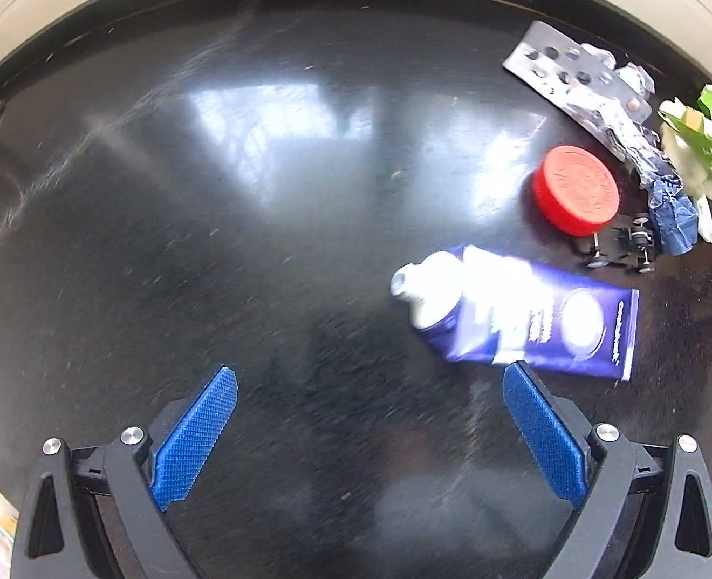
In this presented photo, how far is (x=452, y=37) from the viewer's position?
8.11 inches

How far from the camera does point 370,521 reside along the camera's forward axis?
16.2cm

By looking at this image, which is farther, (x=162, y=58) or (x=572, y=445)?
(x=162, y=58)

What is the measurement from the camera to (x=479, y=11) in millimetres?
210

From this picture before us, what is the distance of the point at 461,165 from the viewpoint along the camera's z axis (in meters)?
0.191

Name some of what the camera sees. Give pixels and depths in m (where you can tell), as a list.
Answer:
- small black toy car (618, 243): 0.182 m
- red lid (575, 189): 0.168 m
- glossy black table (257, 191): 0.190 m
- silver blister pack (575, 78)

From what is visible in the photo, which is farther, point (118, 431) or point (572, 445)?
point (118, 431)

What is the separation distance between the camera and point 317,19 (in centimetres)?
21.1

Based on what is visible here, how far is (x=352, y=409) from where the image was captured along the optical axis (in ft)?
0.565

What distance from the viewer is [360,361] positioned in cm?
17.6

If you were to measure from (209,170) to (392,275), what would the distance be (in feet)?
0.446

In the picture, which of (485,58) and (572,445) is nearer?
(572,445)

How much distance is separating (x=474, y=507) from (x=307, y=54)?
1.092ft

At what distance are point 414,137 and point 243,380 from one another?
17.9cm

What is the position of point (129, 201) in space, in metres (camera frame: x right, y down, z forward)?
(-0.163, -0.061, 0.192)

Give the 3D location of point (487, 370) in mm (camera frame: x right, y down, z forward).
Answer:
(74, 46, 174)

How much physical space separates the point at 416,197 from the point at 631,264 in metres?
0.169

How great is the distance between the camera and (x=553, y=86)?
19.4 cm
